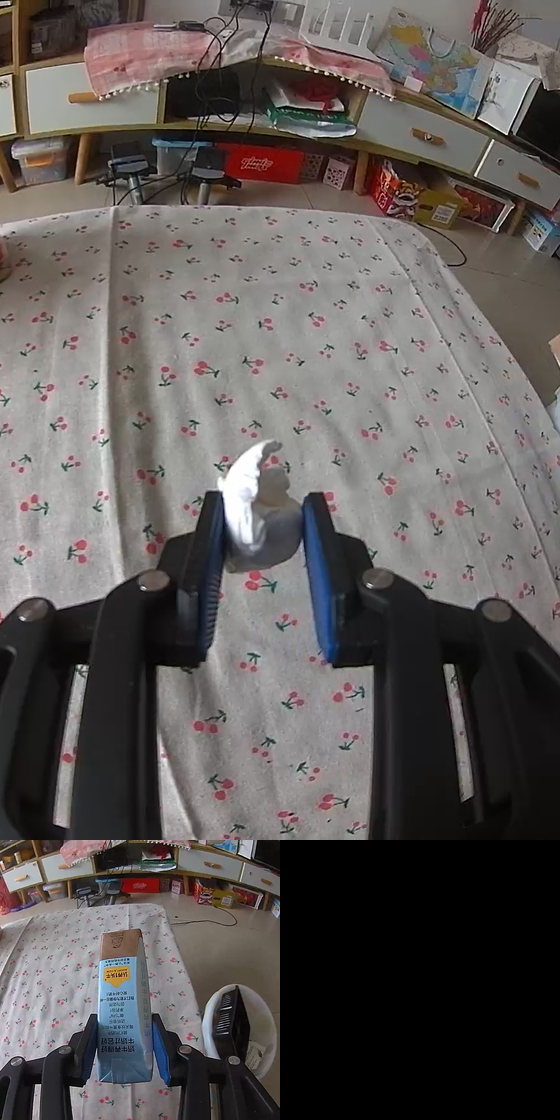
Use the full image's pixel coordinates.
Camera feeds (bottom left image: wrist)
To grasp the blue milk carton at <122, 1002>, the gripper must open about 3.4 cm.
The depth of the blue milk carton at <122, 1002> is 10.5 cm.
